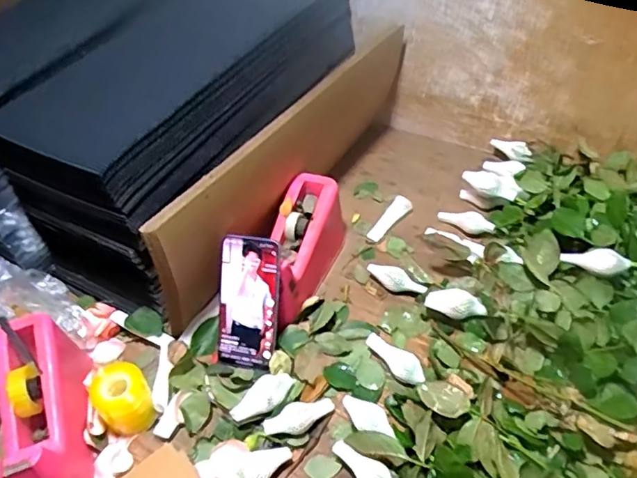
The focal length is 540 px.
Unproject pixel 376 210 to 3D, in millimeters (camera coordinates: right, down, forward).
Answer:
(94, -46, 869)

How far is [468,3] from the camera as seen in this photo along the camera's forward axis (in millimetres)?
837

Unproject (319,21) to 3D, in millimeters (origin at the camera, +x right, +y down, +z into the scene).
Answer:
(1, -354, 877)

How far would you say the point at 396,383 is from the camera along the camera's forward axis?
63.5 cm

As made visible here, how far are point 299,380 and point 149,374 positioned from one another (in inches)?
7.75

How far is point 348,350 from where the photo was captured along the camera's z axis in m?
0.676

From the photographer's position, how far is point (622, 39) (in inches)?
30.38

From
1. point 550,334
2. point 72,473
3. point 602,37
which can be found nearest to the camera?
point 72,473

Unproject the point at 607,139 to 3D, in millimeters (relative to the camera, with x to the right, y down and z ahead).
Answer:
(447, -155, 848)

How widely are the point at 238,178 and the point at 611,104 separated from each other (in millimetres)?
575

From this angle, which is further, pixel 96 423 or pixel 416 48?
pixel 416 48

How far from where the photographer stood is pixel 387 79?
0.930 meters

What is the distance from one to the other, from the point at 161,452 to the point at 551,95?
29.71 inches

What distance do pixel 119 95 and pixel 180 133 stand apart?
0.432m

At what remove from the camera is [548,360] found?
2.102 feet

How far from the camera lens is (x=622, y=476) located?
51.7 cm

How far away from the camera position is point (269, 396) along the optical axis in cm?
60.8

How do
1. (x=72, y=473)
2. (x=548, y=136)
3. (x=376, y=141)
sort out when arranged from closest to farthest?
(x=72, y=473) → (x=548, y=136) → (x=376, y=141)

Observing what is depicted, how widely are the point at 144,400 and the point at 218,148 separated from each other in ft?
1.091

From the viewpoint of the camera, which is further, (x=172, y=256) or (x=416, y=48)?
(x=416, y=48)

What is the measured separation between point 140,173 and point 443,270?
1.432 ft

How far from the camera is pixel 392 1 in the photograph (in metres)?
0.904
